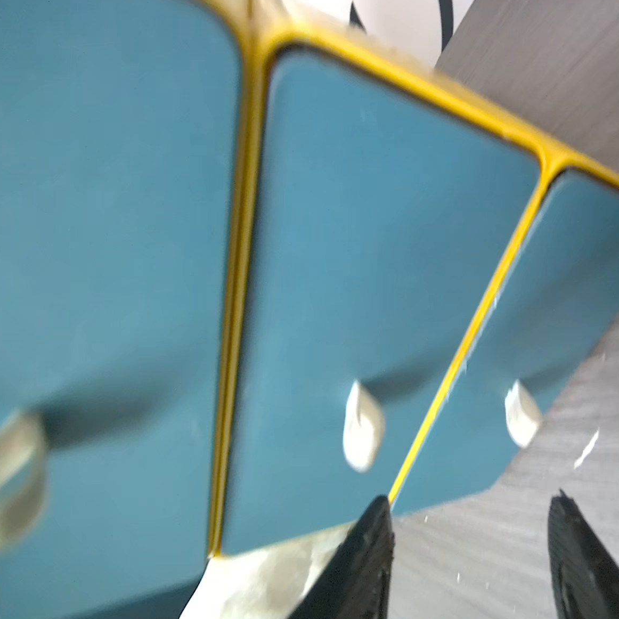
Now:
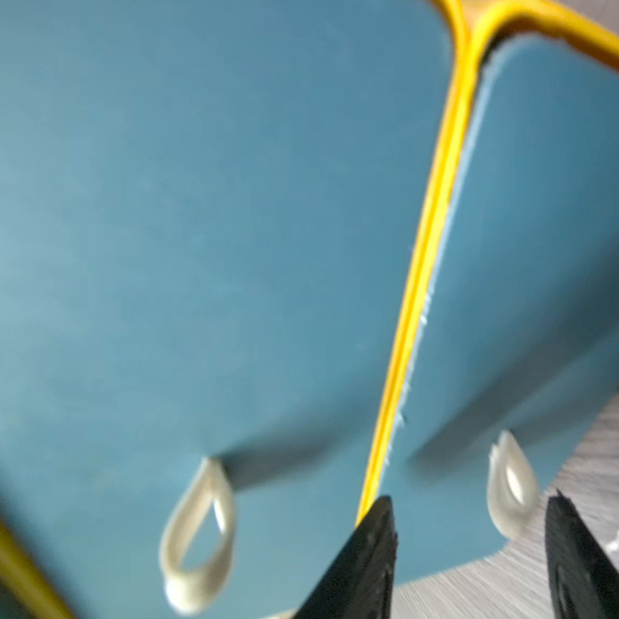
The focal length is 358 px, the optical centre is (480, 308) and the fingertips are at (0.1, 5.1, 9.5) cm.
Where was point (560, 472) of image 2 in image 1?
[539, 420]
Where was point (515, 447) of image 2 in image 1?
[523, 392]
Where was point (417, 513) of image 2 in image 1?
[442, 453]
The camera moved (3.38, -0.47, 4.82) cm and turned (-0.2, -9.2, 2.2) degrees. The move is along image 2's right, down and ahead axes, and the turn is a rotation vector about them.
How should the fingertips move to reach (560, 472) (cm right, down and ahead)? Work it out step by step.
In image 1: (539, 420)
Lens distortion: small
Corrected for the turn = (539, 420) rotated by (0.2, 9.2, -2.2) degrees = (605, 420)
Disparity in y = 420 - 472 = -52 px
Pixels from centre = 420 - 308 = 112 px
Depth = (focal length * move down - pixels from centre * move ahead) / disparity = (358 * (-0.47) - 112 * 4.82) / (-52) = (-168.26 - 539.84) / (-52) = -708.1 / (-52) = 13.6 cm
Right of the camera ≈ 3.0 cm
Down from the camera ≈ 5.8 cm
Offset = (right, down, depth) - fingertips = (3.0, 5.8, 13.6) - (0.1, 5.1, 9.5) = (2.9, 0.7, 4.1) cm
Is that point where the fingertips would close? no
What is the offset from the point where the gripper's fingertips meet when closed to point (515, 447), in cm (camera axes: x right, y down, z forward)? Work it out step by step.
In image 1: (523, 392)
Lens distortion: small
Corrected for the turn = (523, 392) rotated by (0.2, 9.2, -2.2) degrees = (586, 391)
Disparity in x = 586 - 515 = 71 px
Pixels from centre = 586 - 480 = 106 px
Depth = (focal length * move right - pixels from centre * move ahead) / disparity = (358 * 3.38 - 106 * 4.82) / 71 = (1210.04 - 510.92) / 71 = 699.12 / 71 = 9.8 cm
Right of the camera ≈ 1.0 cm
Down from the camera ≈ 3.6 cm
Offset = (right, down, depth) - fingertips = (1.0, 3.6, 9.8) - (0.1, 5.1, 9.5) = (0.9, -1.5, 0.3) cm
Is that point where the fingertips would close? maybe
